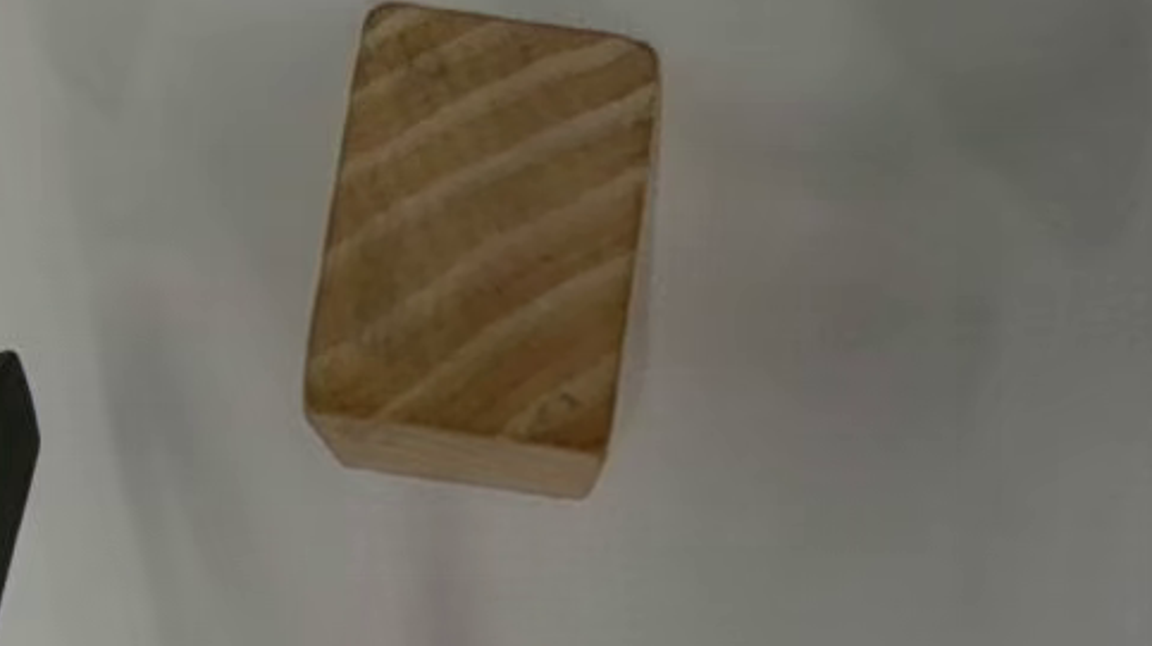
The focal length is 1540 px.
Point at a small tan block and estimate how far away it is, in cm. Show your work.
Pixel: (504, 110)
Endpoints: (329, 227), (633, 273)
Size in pixels = √((633 − 329)² + (273 − 227)²) = 307 px
Real size ≈ 2.5 cm
Depth = focal length × real size ÷ size in pixels = 1540 × 2.5 ÷ 307 = 12.5 cm
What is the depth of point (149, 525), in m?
0.166
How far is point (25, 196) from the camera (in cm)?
14.3
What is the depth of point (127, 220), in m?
0.143
